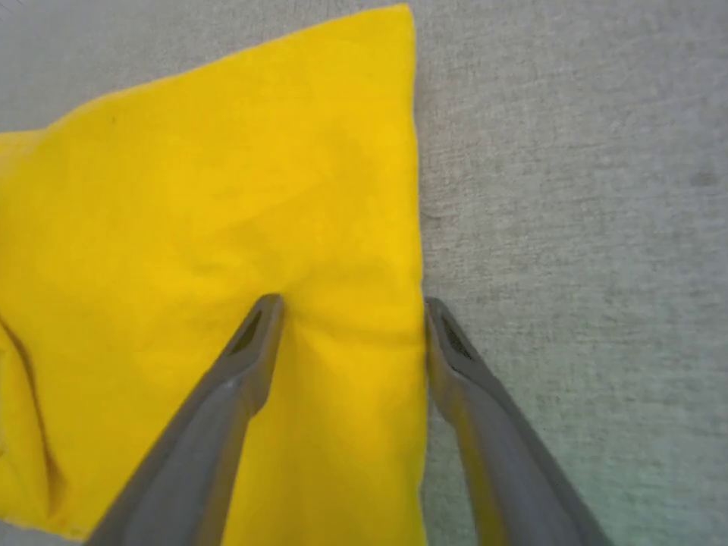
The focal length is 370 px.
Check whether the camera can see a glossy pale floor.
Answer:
no
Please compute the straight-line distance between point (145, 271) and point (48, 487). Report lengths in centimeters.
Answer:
9
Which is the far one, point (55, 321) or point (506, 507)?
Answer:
point (55, 321)
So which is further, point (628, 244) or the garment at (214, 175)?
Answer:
garment at (214, 175)
